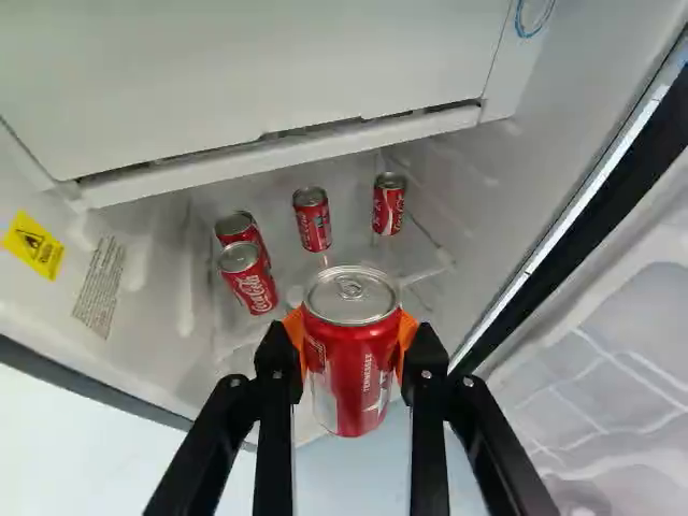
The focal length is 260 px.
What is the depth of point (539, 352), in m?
0.294
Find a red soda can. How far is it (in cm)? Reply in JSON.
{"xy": [312, 209], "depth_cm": 40.1}
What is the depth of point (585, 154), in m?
0.223
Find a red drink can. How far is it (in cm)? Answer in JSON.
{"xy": [390, 185], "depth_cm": 42.6}
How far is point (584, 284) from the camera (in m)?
0.246
